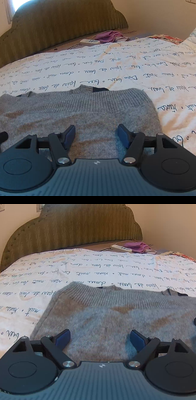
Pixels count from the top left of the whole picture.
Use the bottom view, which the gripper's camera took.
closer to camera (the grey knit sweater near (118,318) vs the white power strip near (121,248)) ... grey knit sweater
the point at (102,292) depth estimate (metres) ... 0.235
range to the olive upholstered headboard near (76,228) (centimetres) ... 85.7
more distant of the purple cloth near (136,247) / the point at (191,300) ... purple cloth near (136,247)
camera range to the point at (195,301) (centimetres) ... 21.6
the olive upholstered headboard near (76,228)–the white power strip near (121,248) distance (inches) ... 18.5
